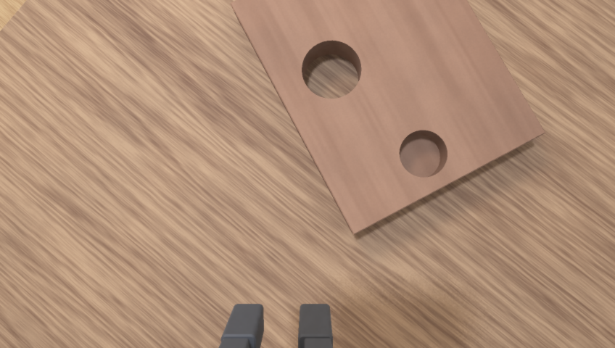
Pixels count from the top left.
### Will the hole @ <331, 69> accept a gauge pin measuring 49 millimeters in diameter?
no

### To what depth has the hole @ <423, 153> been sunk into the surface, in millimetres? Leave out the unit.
14

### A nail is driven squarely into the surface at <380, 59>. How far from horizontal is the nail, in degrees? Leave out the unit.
90

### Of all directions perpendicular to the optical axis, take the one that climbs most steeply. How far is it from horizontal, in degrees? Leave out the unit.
5

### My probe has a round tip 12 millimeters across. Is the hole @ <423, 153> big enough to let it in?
yes

